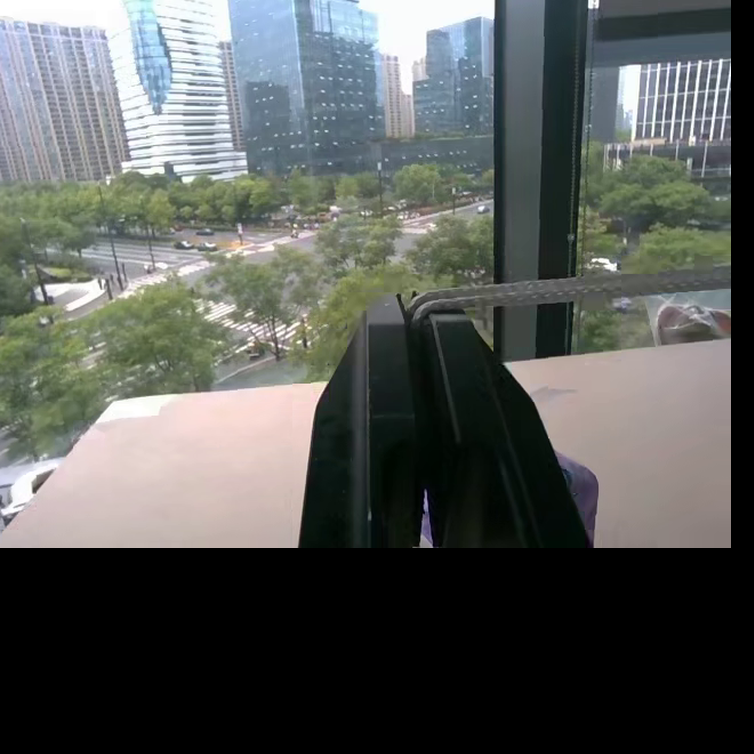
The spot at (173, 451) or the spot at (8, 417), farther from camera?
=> spot at (8, 417)
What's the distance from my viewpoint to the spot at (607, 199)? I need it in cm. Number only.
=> 81.2
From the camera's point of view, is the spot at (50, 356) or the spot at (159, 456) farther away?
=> spot at (50, 356)
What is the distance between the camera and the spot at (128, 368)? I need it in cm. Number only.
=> 89.0
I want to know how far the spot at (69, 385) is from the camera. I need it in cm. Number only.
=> 88.2
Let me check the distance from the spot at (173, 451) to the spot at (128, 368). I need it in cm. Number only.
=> 56.1
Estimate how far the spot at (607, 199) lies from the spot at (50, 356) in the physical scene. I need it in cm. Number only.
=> 109.6
